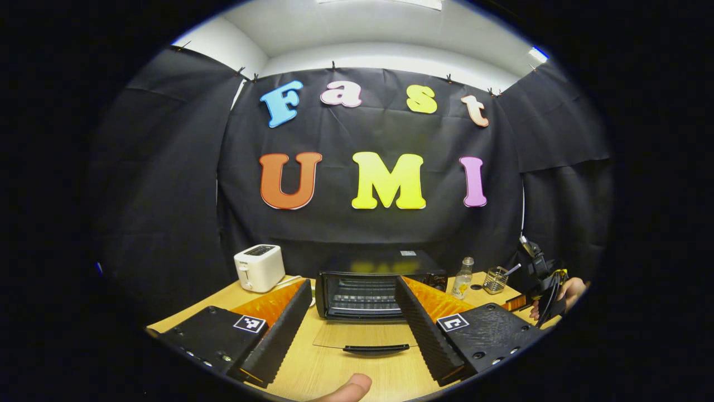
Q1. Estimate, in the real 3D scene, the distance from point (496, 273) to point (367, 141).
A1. About 83.9 cm, straight-line.

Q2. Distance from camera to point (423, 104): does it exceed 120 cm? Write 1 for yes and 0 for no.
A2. 0

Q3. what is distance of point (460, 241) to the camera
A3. Estimated at 74.7 cm.

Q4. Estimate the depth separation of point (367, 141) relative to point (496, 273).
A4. By about 32.0 cm.

